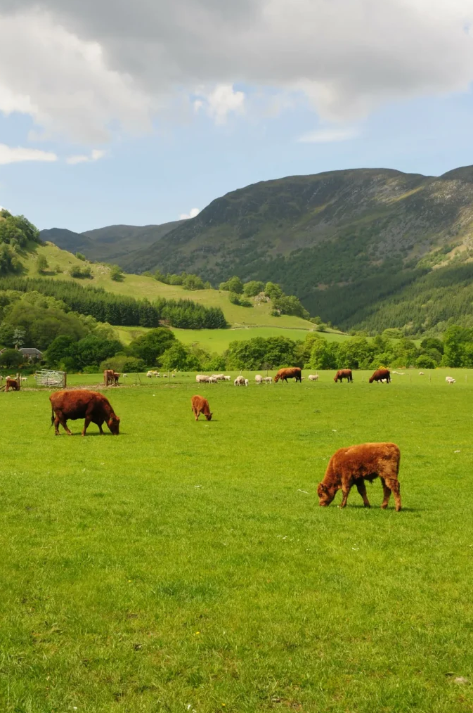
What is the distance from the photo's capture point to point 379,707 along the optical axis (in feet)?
22.7

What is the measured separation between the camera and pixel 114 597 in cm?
988

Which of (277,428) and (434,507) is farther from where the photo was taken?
(277,428)

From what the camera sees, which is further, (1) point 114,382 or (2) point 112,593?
(1) point 114,382

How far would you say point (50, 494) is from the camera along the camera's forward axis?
56.4 ft

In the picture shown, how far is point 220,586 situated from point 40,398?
5107 cm

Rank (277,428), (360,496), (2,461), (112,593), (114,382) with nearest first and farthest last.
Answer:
(112,593), (360,496), (2,461), (277,428), (114,382)

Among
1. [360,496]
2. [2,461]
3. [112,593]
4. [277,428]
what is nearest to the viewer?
[112,593]

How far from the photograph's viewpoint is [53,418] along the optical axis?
33.2 m

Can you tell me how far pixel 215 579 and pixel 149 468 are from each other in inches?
511

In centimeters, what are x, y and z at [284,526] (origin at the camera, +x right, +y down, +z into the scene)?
(136, 479, 1483)

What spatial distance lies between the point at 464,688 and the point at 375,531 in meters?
7.36

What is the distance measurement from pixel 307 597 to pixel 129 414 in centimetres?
3550

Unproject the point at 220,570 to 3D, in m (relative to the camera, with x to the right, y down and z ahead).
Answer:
(-0.35, 4.61, 11.30)

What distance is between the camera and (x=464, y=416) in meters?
41.8

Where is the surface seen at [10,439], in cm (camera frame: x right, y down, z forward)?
(-1299, 483, 3005)

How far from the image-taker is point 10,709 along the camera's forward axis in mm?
6707

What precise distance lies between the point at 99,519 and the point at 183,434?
19284mm

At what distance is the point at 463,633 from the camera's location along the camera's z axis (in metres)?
8.82

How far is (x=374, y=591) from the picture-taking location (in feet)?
34.3

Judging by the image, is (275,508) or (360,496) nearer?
(275,508)

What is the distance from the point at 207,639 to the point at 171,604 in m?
1.36

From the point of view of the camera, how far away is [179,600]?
32.4ft
